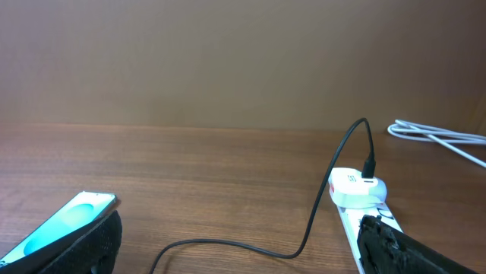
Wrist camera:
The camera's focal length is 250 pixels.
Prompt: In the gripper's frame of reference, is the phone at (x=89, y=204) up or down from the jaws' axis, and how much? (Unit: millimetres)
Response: 176 millimetres down

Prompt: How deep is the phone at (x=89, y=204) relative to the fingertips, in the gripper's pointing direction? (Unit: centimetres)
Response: 22.0 centimetres

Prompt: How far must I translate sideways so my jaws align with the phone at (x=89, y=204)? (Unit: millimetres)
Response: 229 millimetres left

